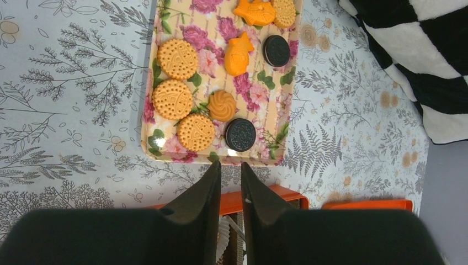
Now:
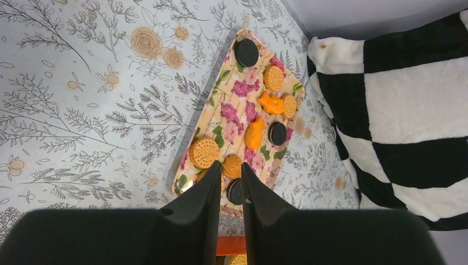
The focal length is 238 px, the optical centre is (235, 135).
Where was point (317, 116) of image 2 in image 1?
[333, 18]
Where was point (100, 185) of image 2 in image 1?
[49, 163]
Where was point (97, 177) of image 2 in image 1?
[41, 154]
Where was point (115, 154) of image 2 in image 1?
[54, 122]
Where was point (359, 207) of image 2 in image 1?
[422, 123]
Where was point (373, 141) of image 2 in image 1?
[420, 19]
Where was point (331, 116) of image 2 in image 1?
[354, 12]
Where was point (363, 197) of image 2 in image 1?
[425, 110]
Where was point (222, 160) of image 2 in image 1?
[205, 101]
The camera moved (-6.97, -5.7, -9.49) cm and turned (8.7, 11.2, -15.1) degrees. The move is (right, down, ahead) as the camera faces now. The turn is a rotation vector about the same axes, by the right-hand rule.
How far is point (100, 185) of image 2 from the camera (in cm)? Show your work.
In image 1: (49, 163)
Lens distortion: small
Corrected for the turn = (49, 163) rotated by (-8.7, -11.2, 15.1) degrees = (-51, 142)
Disparity in x = -51 - 100 = -151 px
Pixels from centre = -51 - 235 = -286 px
Depth = (focal length · move right - pixels from centre · move ahead) / disparity = (238 · (-6.97) - (-286) · (-9.49)) / (-151) = (-1658.86 - 2714.14) / (-151) = -4373 / (-151) = 29.0 cm
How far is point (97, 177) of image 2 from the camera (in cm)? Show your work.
In image 1: (41, 154)
Lens distortion: small
Corrected for the turn = (41, 154) rotated by (-8.7, -11.2, 15.1) degrees = (-57, 128)
Disparity in x = -57 - 97 = -154 px
Pixels from centre = -57 - 235 = -292 px
Depth = (focal length · move right - pixels from centre · move ahead) / disparity = (238 · (-6.97) - (-292) · (-9.49)) / (-154) = (-1658.86 - 2771.08) / (-154) = -4429.94 / (-154) = 28.8 cm
